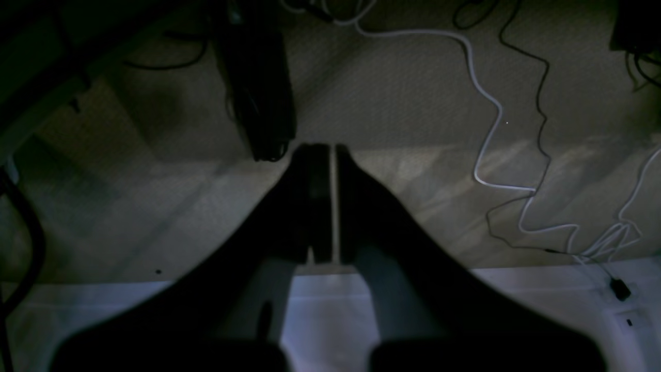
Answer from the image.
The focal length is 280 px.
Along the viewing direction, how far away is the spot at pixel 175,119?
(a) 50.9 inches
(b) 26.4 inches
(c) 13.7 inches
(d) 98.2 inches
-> (b) 26.4 inches
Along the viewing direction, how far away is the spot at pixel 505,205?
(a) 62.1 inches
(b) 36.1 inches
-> (b) 36.1 inches
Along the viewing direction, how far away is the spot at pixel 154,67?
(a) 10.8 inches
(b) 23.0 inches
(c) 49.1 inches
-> (b) 23.0 inches
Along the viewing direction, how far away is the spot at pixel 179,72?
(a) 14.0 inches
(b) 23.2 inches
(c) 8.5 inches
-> (b) 23.2 inches
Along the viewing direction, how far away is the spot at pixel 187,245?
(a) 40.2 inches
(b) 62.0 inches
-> (a) 40.2 inches
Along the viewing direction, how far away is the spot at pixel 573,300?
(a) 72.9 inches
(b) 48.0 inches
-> (b) 48.0 inches
